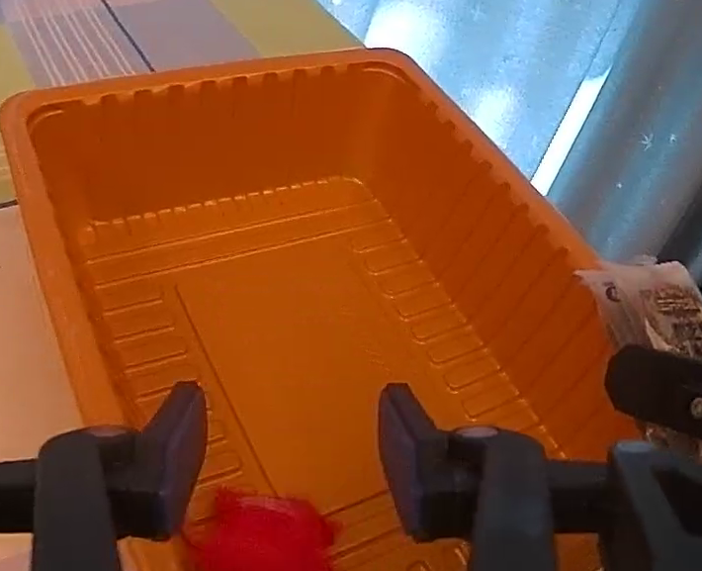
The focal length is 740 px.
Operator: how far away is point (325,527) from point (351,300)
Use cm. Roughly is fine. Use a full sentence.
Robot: As the crow flies, point (351,300) to point (325,527) is 12 centimeters.
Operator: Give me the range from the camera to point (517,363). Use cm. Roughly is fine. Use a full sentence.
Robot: From where the picture was taken, point (517,363) is about 33 centimeters away.
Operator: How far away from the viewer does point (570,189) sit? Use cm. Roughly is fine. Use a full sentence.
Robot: Point (570,189) appears at a camera distance of 127 centimeters.
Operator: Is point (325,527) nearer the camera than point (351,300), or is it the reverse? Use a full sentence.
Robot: Between point (325,527) and point (351,300), the one that comes first in depth is point (325,527).
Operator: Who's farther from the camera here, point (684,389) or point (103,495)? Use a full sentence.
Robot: When point (684,389) and point (103,495) are compared by camera distance, the farther is point (684,389).
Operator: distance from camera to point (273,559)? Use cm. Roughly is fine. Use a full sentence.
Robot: The camera is separated from point (273,559) by 24 centimeters.
